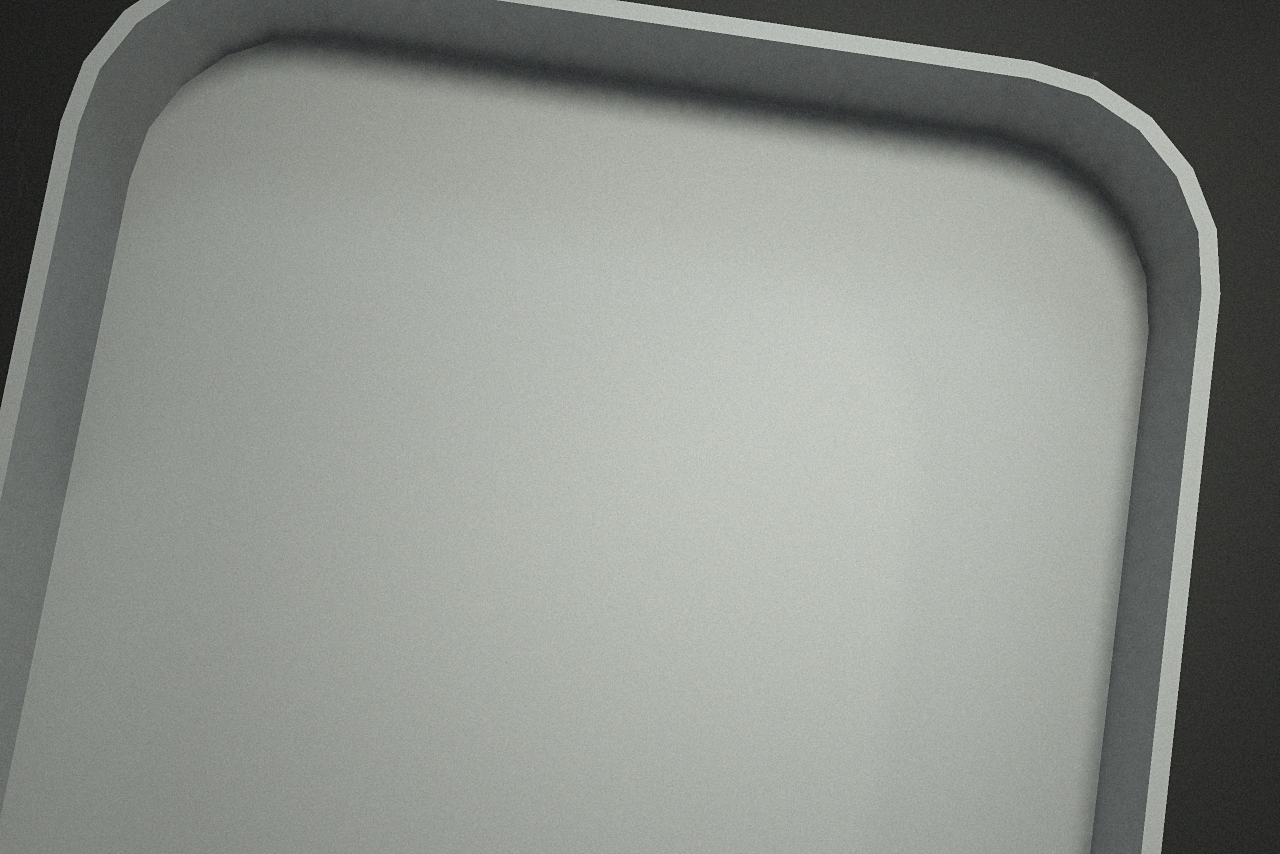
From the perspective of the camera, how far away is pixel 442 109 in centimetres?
33.7

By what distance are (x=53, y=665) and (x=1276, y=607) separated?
218 mm

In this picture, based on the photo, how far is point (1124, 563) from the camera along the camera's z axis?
1.059 ft

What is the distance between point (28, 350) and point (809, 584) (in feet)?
0.455

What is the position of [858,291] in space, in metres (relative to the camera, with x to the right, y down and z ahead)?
(0.040, -0.025, 0.331)

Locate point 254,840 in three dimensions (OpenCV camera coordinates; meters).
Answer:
(-0.067, 0.072, 0.316)

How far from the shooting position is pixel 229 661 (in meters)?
0.321

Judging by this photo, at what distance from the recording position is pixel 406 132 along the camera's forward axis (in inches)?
13.22

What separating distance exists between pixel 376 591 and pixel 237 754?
0.037 m

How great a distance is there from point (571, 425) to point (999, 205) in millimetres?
88

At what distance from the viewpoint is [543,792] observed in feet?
1.042

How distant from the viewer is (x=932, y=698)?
0.320m

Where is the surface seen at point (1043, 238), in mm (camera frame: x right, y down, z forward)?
(74, -35, 333)

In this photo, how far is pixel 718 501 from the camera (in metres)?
0.325

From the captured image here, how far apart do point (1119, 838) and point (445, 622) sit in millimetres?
120

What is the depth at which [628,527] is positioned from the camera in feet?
1.065

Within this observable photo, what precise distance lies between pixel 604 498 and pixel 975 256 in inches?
3.19

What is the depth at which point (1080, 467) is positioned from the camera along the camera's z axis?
1.072 ft
